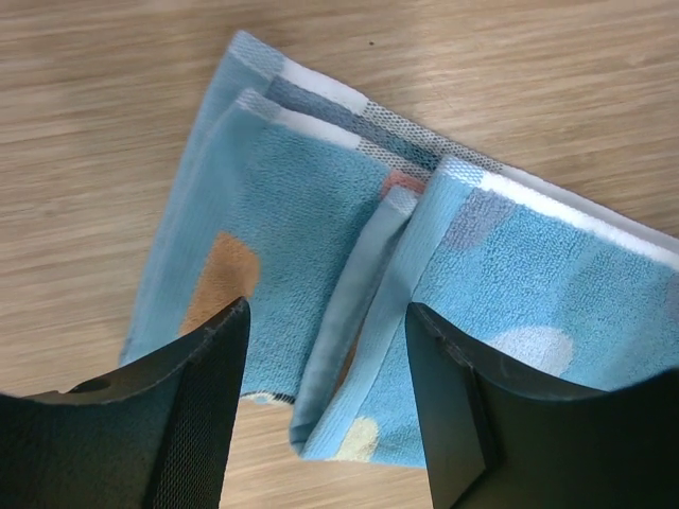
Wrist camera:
depth check: the point at (532, 183) beyond the point at (435, 36)? (yes/no)
Answer:
Yes.
The point at (250, 30) — depth?
Answer:
12.3 cm.
Would the point at (100, 351) be farther from the viewpoint than the point at (345, 76)? (yes/no)
Answer:
Yes.
